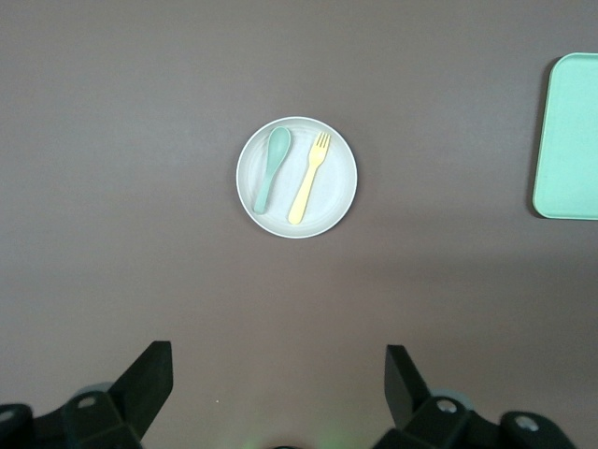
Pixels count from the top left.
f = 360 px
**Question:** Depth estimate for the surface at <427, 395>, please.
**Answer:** roughly 0.116 metres

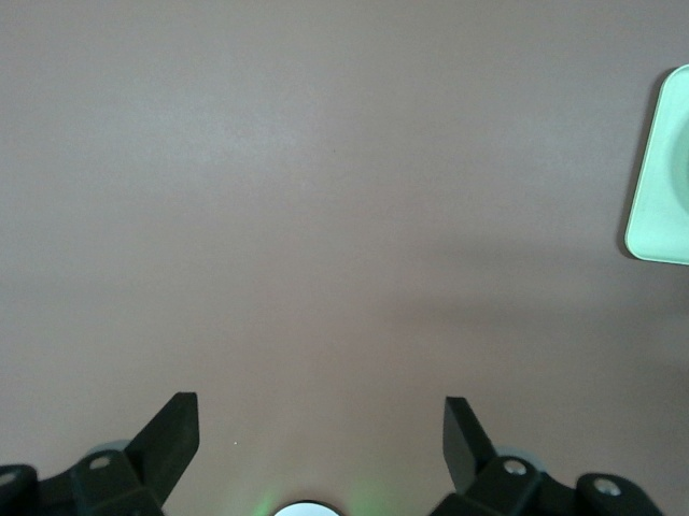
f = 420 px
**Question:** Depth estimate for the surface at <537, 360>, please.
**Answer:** roughly 0.637 metres

